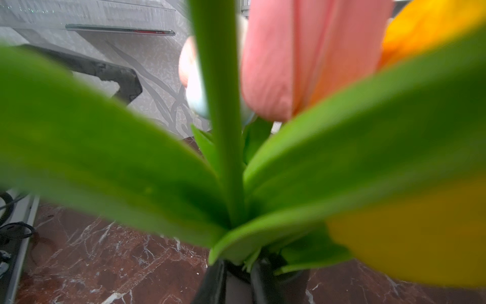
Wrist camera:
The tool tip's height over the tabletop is 225mm.
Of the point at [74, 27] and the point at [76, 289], the point at [76, 289] is lower.
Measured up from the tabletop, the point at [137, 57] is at 256mm.
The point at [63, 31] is 323mm above the tabletop.
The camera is 320mm above the tabletop.
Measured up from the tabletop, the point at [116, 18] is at 349mm.
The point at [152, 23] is 338mm above the tabletop.
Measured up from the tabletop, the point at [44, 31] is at 323mm.
